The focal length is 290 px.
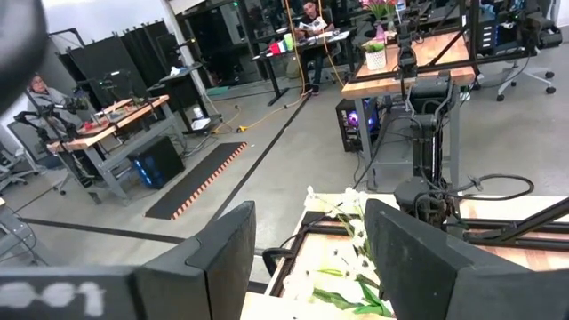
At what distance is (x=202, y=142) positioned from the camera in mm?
4131

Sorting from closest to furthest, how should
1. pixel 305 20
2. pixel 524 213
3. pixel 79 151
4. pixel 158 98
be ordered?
1. pixel 524 213
2. pixel 79 151
3. pixel 158 98
4. pixel 305 20

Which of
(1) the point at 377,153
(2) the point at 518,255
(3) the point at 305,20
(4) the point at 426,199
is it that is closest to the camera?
(4) the point at 426,199

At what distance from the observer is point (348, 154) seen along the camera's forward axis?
2855 millimetres

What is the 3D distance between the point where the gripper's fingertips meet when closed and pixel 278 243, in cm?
207.7

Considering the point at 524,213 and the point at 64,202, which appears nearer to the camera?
the point at 524,213

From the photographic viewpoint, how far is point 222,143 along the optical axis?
392.3 centimetres

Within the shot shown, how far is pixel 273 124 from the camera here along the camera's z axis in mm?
4030

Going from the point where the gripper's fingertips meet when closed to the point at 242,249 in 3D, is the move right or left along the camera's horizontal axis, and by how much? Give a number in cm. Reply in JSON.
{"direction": "left", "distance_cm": 2.3}

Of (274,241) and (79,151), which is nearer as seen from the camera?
(274,241)

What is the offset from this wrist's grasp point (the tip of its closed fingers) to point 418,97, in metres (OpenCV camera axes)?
(0.271, -0.158, 0.500)

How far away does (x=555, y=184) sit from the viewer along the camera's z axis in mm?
1867

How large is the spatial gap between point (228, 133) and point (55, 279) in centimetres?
421.6

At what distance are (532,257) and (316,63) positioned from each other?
4.245m

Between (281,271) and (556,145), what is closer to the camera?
(281,271)

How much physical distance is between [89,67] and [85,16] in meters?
1.027

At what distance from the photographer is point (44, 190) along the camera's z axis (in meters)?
4.257

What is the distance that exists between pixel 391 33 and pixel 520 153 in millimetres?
1389

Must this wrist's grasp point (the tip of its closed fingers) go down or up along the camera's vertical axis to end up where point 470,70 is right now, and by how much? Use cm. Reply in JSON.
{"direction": "up", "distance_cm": 54.3}

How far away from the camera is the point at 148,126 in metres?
3.507

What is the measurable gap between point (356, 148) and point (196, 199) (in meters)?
1.673

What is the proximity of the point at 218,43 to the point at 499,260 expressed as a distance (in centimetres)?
590.1

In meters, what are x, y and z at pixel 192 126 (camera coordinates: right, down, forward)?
(-1.424, -0.547, 4.367)

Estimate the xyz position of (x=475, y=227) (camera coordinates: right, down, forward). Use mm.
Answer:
(482, 164, 728)

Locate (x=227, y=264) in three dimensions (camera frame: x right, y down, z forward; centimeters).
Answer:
(-1.4, 2.4, 6.9)

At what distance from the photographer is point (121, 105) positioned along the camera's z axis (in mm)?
3363

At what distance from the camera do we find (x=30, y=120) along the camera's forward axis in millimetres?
3261
